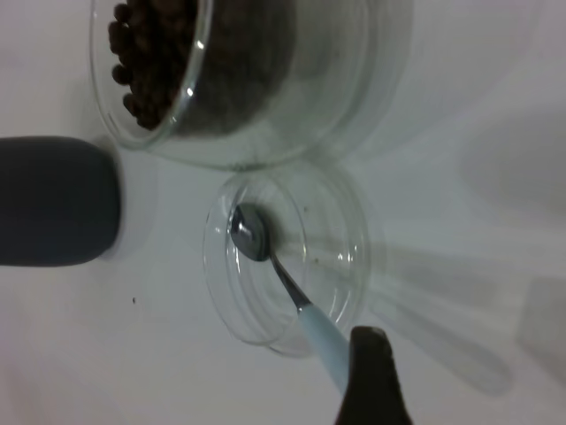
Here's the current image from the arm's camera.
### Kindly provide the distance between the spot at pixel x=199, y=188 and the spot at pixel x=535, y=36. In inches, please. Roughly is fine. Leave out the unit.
7

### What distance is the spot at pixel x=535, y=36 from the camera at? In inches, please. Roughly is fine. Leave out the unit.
6

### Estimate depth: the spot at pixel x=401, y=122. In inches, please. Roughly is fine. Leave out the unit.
8

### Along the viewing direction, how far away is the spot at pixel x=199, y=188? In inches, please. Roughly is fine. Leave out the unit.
12

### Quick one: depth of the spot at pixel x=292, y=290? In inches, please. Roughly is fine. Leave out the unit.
9

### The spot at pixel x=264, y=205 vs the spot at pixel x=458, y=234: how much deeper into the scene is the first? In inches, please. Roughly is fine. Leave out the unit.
3

